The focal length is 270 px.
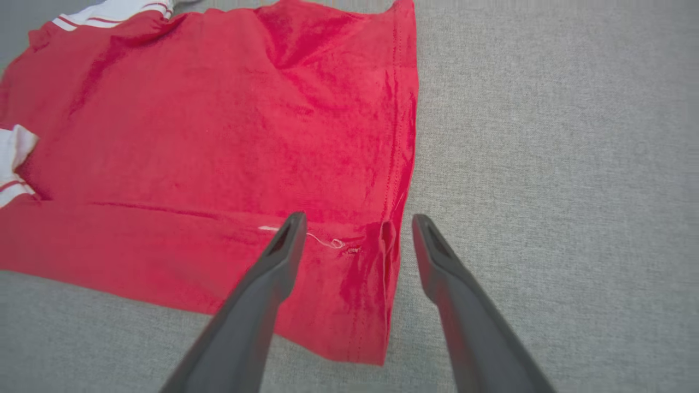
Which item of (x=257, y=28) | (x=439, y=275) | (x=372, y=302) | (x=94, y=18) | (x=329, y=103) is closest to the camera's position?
(x=439, y=275)

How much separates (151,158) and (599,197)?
1.034 ft

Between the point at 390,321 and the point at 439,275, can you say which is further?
the point at 390,321

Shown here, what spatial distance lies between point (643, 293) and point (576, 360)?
5.8cm

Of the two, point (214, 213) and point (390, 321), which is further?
point (214, 213)

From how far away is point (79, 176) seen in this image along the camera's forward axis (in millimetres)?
207

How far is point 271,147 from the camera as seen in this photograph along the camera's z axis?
188mm

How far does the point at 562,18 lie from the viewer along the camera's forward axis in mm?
222

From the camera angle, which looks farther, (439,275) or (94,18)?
(94,18)

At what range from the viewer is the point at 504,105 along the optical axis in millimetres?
192

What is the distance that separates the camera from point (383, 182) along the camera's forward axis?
176 millimetres

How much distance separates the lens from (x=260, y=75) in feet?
0.679

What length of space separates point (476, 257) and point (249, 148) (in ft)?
0.551

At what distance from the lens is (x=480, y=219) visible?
0.167m

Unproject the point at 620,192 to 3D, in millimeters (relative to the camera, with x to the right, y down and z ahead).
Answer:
(175, -1, 165)

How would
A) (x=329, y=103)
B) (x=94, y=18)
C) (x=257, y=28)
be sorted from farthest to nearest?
(x=94, y=18), (x=257, y=28), (x=329, y=103)

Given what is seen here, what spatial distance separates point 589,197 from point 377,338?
0.159 meters

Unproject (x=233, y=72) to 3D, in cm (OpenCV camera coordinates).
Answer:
(-9.3, -9.9, 21.3)

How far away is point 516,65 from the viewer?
20.4 centimetres

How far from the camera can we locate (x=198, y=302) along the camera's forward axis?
0.556 ft

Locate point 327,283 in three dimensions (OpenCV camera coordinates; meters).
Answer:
(-0.012, 0.051, 0.153)

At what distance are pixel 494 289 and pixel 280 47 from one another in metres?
0.234

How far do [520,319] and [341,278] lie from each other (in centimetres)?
10.4
